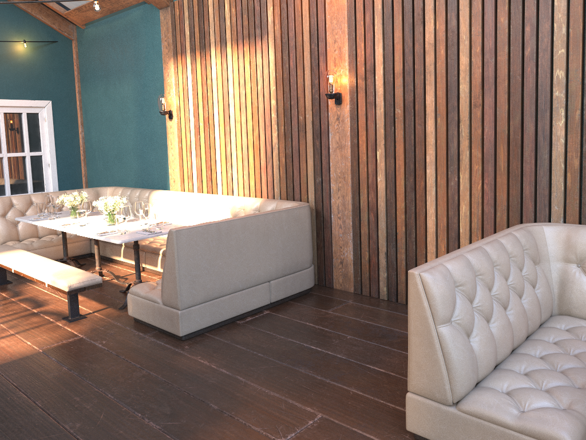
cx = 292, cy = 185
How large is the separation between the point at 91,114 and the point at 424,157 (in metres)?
5.99

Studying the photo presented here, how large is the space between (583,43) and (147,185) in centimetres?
568

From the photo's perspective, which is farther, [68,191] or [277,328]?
[68,191]

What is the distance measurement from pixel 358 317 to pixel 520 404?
201cm

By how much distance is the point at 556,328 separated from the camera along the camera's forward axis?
303 cm

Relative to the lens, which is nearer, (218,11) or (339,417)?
(339,417)

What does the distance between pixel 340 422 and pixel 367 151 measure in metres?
2.52

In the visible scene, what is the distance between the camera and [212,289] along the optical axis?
3.97 metres

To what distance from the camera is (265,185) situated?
5.52 metres

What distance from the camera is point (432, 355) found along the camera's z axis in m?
2.35

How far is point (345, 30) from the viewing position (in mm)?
4627

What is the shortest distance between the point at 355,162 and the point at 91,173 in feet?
17.8

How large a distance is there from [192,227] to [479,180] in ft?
7.30

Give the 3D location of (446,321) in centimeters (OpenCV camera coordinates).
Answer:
(71, 63, 234)

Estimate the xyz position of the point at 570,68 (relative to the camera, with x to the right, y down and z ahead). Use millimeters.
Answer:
(1867, -789, 3410)

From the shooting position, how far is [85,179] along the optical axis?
8494mm

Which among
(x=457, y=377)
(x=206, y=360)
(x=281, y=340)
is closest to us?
(x=457, y=377)

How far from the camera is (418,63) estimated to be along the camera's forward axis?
164 inches

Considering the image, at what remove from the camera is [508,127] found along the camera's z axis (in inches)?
147

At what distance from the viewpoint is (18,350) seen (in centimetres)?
376

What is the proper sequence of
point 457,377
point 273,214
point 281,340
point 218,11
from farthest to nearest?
1. point 218,11
2. point 273,214
3. point 281,340
4. point 457,377

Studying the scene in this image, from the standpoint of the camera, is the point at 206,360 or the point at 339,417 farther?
the point at 206,360

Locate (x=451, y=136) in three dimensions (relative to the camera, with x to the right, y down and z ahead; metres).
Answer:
(1.26, -0.39, 4.02)
